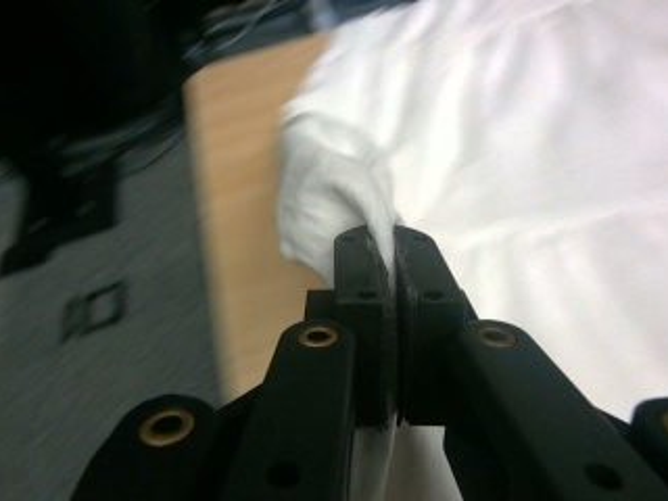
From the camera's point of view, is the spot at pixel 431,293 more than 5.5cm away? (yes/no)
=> yes
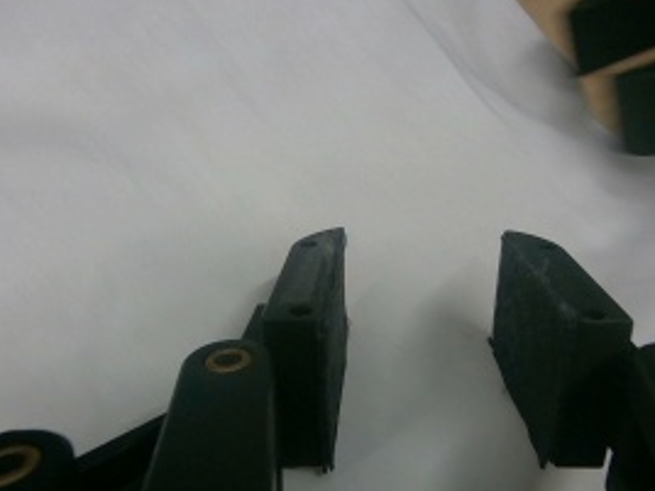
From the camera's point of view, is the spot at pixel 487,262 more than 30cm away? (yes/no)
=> no
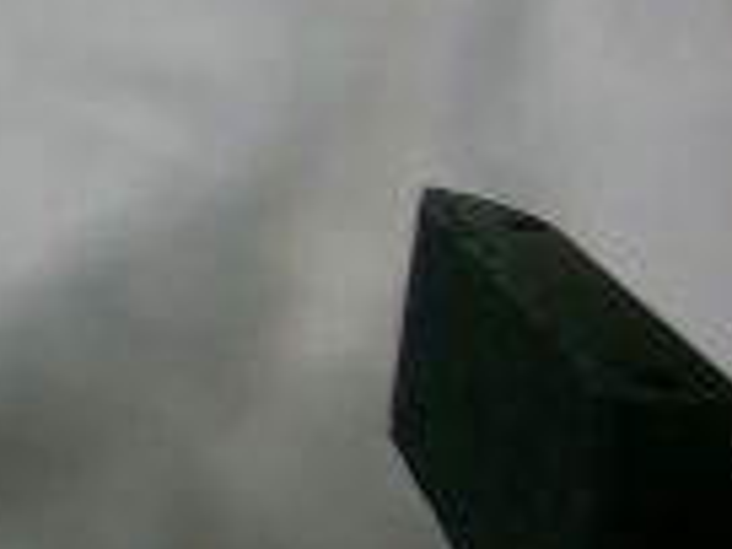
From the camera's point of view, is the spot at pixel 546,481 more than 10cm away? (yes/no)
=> no
